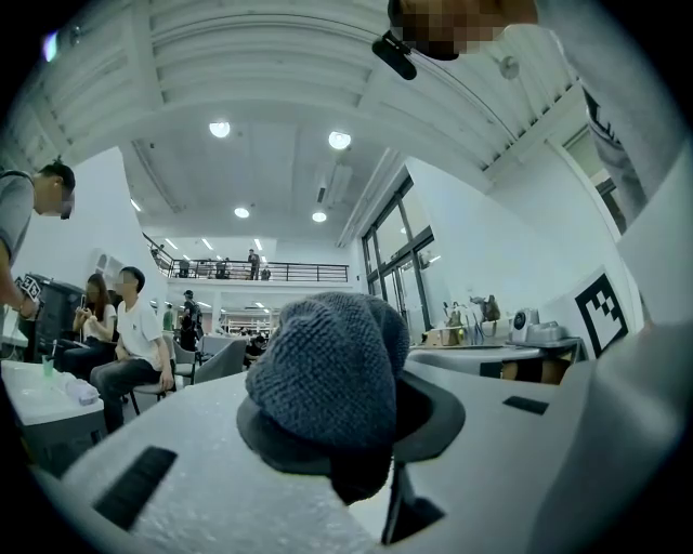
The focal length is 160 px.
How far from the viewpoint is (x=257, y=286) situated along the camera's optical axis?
515.0 cm

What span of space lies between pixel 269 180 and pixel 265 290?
3472 mm

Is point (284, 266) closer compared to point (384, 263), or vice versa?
point (384, 263)

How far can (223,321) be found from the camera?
4479 mm

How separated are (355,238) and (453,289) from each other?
4301mm

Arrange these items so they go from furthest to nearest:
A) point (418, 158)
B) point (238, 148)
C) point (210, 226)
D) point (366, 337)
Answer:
point (210, 226)
point (238, 148)
point (418, 158)
point (366, 337)

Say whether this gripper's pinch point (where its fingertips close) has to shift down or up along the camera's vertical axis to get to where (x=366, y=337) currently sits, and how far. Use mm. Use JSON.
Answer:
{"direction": "up", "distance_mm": 27}

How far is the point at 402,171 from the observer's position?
3575mm

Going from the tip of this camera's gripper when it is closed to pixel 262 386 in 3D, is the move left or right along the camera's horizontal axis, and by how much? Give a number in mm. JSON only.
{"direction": "left", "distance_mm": 41}

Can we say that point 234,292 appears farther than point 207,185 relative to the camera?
Yes

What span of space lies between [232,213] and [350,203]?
389.7 centimetres

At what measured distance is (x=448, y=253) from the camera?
2493mm

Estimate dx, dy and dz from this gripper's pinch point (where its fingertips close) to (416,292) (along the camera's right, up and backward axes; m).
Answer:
(1.612, -0.376, -3.510)

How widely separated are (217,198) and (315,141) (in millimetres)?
3282

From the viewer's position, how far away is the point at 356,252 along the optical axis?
6.036 metres

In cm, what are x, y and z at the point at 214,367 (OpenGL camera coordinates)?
(-58.8, -41.7, -55.3)

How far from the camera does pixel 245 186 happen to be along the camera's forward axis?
12.380 feet

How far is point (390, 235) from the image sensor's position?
4684 millimetres

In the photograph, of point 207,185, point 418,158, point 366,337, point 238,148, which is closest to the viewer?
point 366,337

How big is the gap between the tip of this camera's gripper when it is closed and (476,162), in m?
2.415

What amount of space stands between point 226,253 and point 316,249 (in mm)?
3426

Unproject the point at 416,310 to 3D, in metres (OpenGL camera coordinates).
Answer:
(1.612, -0.830, -3.572)

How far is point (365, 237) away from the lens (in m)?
6.127

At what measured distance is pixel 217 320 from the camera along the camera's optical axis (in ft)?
14.230

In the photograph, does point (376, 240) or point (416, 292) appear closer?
point (416, 292)

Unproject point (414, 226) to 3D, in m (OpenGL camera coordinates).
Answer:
(1.617, 1.145, -3.674)

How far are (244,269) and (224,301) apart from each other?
1.273 metres
